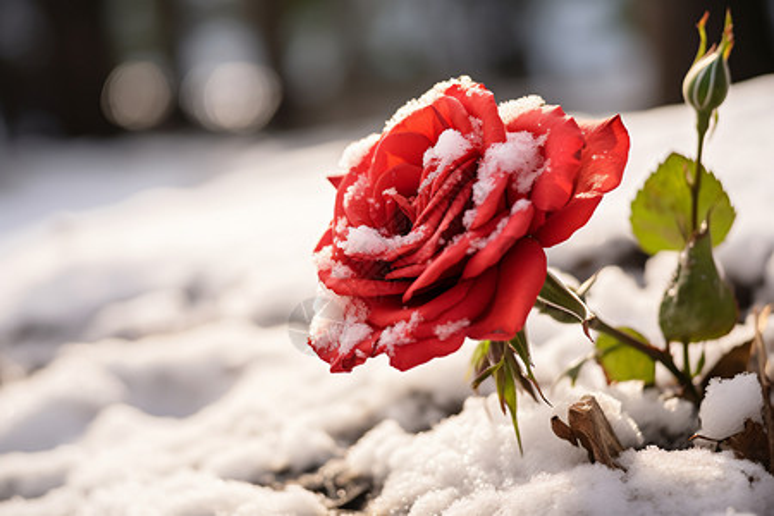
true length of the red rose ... 8.5 centimeters
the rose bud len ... 2.5 centimeters
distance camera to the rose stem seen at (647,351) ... 31.6 centimeters
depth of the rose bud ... 27.6 centimeters
